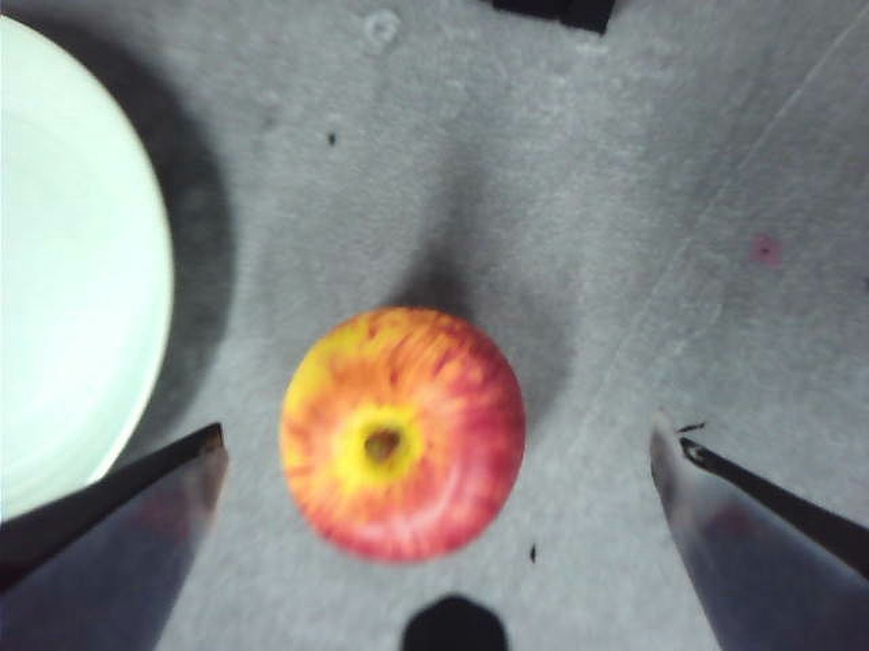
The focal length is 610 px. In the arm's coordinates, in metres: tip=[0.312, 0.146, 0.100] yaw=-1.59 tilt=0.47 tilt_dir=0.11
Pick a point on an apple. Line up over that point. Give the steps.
Apple: pixel (402, 431)
Spot straight below the gripper: (449, 433)
Error right in the image ≈ -0.012 m
Error up in the image ≈ 0.000 m
Image right, in the arm's axes = (cos(yaw), sin(yaw)) = (cos(-1.59), sin(-1.59)) = (-0.019, -1.000)
Image up, in the arm's axes = (-sin(yaw), cos(yaw)) = (1.000, -0.019)
Move = error right × image right + error up × image up = -0.012 × (-0.019, -1.000) + 0.000 × (1.000, -0.019) = (0.000, 0.012) m
Goal = tip + move = (0.312, 0.146) + (0.000, 0.012) = (0.312, 0.158) m
Distance to move = √(0.000² + 0.012²) = 0.012 m
Lined up before moving (within 0.02 m)? 0.012 < 0.02, so yes
